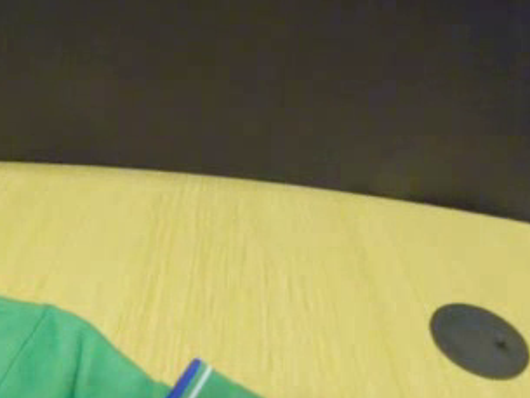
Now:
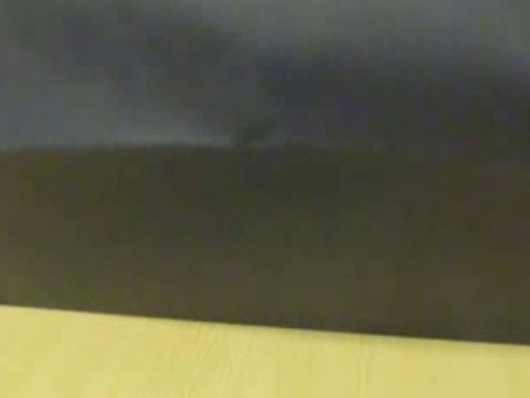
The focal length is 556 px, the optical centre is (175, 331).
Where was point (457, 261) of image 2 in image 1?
[57, 46]
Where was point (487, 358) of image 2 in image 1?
[131, 177]
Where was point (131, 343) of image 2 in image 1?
out of view
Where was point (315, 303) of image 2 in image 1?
out of view
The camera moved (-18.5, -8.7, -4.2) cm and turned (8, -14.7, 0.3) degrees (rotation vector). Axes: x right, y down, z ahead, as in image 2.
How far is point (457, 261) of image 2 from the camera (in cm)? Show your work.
Same point in image 1: (57, 46)
Lens distortion: too large to triangulate
Estimated depth ≈ 34.1 cm
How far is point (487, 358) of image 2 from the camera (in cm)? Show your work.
Same point in image 1: (131, 177)
Lens distortion: too large to triangulate
Estimated depth ≈ 38.9 cm
